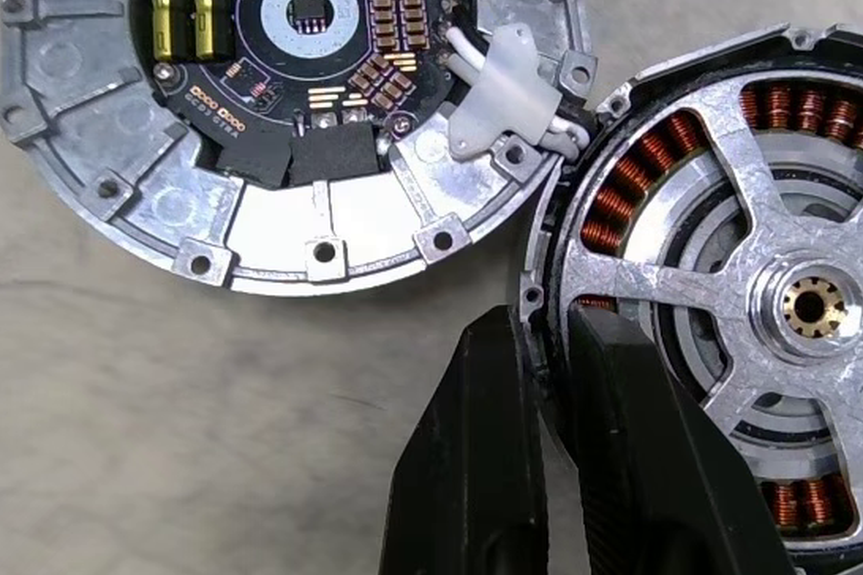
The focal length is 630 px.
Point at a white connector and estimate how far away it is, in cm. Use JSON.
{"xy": [509, 93], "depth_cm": 9.8}
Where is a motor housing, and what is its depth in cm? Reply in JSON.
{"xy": [764, 305], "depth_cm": 9.8}
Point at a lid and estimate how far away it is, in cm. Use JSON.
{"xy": [288, 71], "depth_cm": 10.3}
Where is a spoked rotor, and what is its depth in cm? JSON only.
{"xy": [808, 305], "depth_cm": 10.0}
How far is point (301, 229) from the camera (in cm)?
9.5
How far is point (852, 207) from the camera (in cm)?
10.6
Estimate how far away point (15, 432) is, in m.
0.097
